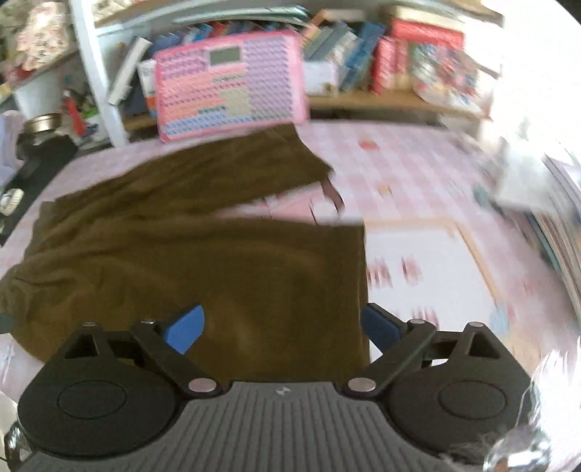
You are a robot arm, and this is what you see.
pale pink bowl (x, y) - pale pink bowl not found
pixel of the trousers - (203, 261)
bookshelf in frame - yes
